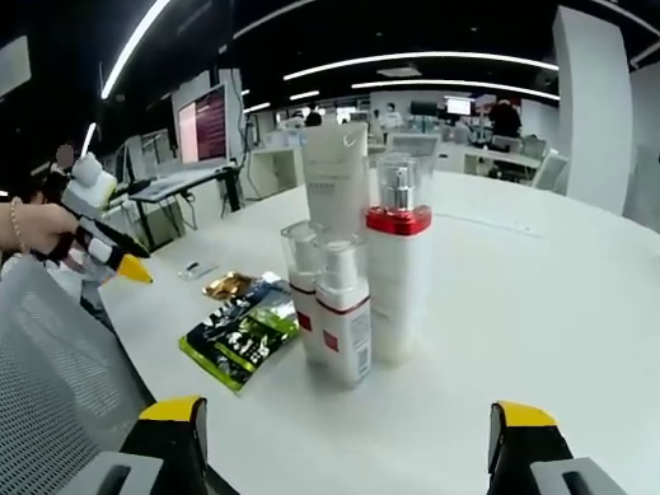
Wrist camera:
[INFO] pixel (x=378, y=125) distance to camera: 4.744 m
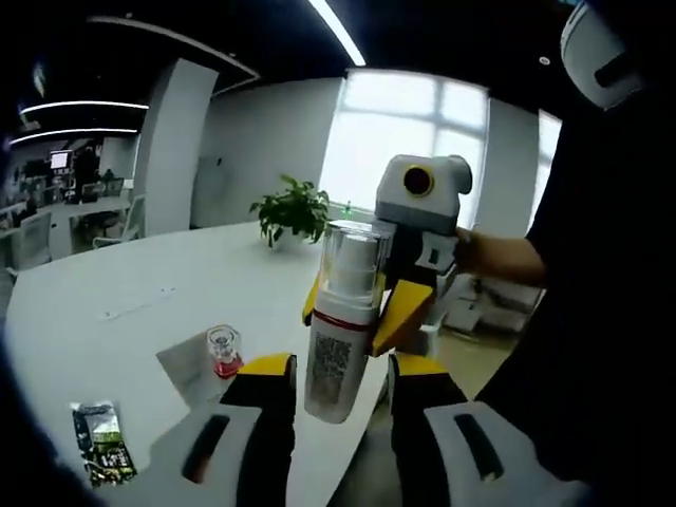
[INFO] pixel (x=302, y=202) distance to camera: 0.989 m
